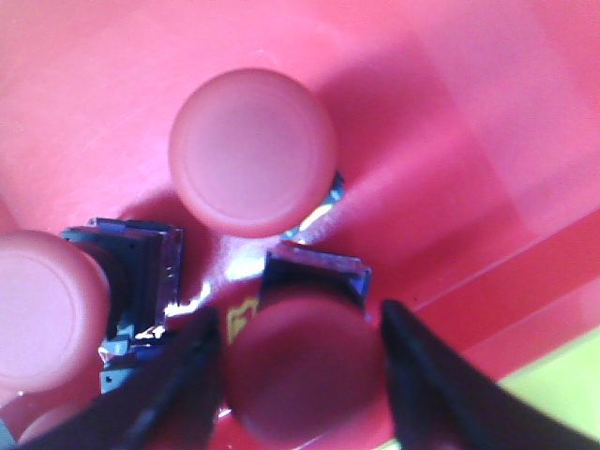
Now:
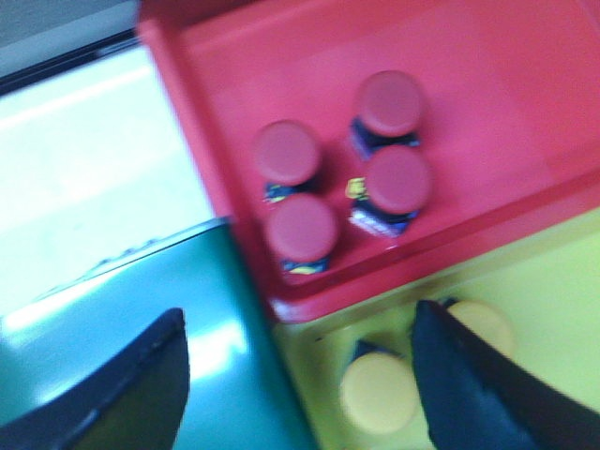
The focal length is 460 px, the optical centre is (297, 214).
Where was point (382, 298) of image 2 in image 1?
out of view
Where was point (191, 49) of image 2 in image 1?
out of view
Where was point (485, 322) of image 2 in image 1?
out of view
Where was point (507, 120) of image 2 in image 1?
[513, 84]
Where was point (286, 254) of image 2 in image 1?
out of view
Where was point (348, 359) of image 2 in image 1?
out of view
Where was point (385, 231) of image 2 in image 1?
hidden
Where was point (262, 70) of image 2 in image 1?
[44, 54]
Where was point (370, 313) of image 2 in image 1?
out of view
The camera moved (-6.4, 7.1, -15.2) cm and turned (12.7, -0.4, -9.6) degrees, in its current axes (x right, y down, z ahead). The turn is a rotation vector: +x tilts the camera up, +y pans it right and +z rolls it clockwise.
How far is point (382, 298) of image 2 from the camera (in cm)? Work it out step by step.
In image 1: out of view, so can't triangulate
Depth by eye ≈ 29.3 cm
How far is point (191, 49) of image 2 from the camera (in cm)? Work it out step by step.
In image 1: out of view, so can't triangulate
Depth by eye ≈ 35.2 cm
